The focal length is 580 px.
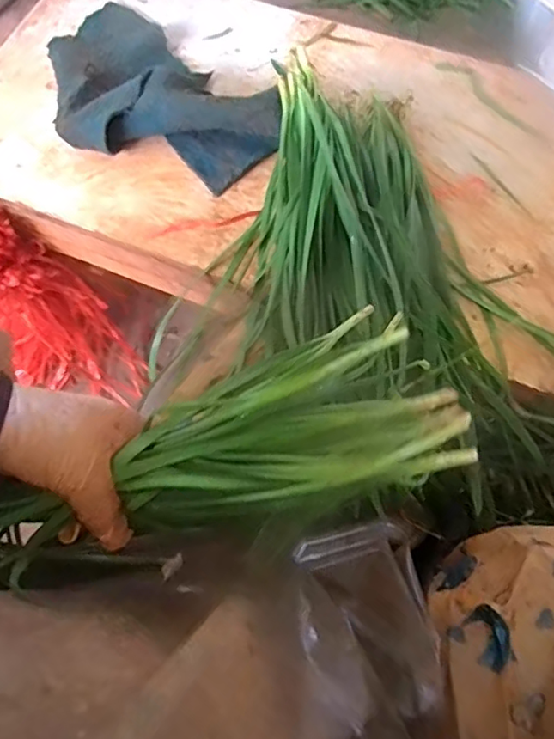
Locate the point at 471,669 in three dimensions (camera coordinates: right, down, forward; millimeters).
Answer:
(142, 217, 422)

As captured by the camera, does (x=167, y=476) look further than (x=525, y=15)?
No

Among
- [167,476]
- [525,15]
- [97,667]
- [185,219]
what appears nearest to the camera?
[97,667]

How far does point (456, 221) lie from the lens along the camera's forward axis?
62.3 centimetres

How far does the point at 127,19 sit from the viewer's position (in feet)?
2.473

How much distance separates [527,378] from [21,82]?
27.45 inches

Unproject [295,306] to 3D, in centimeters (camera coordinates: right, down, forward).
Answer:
(1.7, -5.9, 53.2)

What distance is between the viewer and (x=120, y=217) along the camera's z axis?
64.1 centimetres

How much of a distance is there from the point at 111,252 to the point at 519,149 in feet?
1.596

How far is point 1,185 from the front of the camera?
669 millimetres

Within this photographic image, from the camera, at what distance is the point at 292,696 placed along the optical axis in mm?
338

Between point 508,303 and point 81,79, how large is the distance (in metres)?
0.555

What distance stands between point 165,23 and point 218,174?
28.0 cm

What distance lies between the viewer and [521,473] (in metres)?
0.797

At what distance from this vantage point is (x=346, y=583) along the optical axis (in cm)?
46.2

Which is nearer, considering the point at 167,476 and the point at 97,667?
the point at 97,667

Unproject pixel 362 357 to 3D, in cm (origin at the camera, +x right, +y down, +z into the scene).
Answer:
(5.0, -0.8, 33.2)

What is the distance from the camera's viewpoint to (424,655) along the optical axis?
419mm

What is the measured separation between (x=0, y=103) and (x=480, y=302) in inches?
24.37

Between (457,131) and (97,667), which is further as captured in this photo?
(457,131)

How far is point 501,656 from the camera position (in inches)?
16.20

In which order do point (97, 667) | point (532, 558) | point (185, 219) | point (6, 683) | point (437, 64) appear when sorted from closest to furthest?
point (6, 683) → point (97, 667) → point (532, 558) → point (185, 219) → point (437, 64)

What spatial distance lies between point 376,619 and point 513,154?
0.525 m
